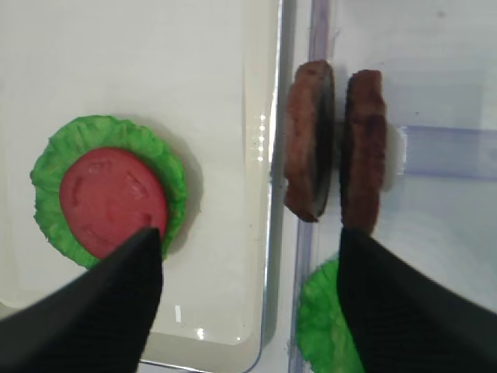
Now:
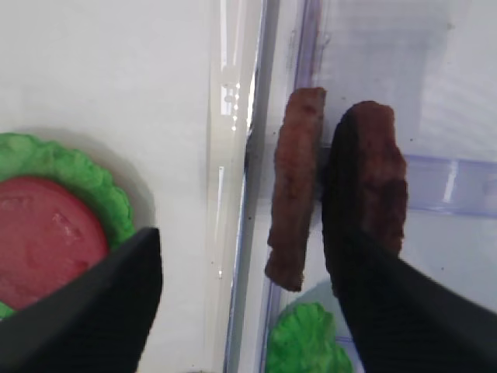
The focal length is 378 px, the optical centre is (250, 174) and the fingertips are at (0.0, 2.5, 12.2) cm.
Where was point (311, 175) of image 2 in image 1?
[311, 117]
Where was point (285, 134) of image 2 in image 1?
[293, 89]
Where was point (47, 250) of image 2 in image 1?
[121, 206]
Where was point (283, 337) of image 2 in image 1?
[314, 293]
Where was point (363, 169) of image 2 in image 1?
[352, 111]
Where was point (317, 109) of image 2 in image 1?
[317, 72]
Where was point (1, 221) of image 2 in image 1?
[87, 183]
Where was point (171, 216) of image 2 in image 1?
[216, 184]
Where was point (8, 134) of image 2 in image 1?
[95, 116]
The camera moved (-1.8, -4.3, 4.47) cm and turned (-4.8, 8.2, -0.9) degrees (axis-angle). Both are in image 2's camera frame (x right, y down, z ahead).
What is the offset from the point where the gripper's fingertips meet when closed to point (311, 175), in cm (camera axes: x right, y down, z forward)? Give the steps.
In image 1: (311, 117)
Lens distortion: small
Corrected for the turn = (311, 117) rotated by (4.8, -8.2, 0.9) degrees = (258, 86)
Shift in y = 86 − 175 = -89 px
Pixels from centre = 86 − 174 = -88 px
Depth = (focal length × move down − pixels from centre × move ahead) / shift = (378 × (-4.3) − (-88) × 4.47) / (-89) = (-1625.4 − (-393.36)) / (-89) = -1232.04 / (-89) = 13.8 cm
Right of the camera = (x − centre x) × depth / focal length = (311 − 250) × 13.8 / 378 = 2.2 cm
Down from the camera = (y − centre y) × depth / focal length = (175 − 174) × 13.8 / 378 = 0.0 cm
From the fingertips = (right, down, depth) − fingertips = (2.2, 0.0, 13.8) − (0.0, 2.5, 12.2) = (2.2, -2.5, 1.6) cm
Would closing now pinch that exact spot? no
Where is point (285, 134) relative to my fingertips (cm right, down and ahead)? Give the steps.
In image 1: (293, 89)
Lens distortion: small
Corrected for the turn = (293, 89) rotated by (4.8, -8.2, 0.9) degrees = (241, 56)
Shift in y = 56 − 134 = -78 px
Pixels from centre = 56 − 174 = -118 px
Depth = (focal length × move down − pixels from centre × move ahead) / shift = (378 × (-4.3) − (-118) × 4.47) / (-78) = (-1625.4 − (-527.46)) / (-78) = -1097.94 / (-78) = 14.1 cm
Right of the camera = (x − centre x) × depth / focal length = (285 − 250) × 14.1 / 378 = 1.3 cm
Down from the camera = (y − centre y) × depth / focal length = (134 − 174) × 14.1 / 378 = -1.5 cm
From the fingertips = (right, down, depth) − fingertips = (1.3, -1.5, 14.1) − (0.0, 2.5, 12.2) = (1.3, -4.0, 1.9) cm
Would closing now pinch that exact spot? no
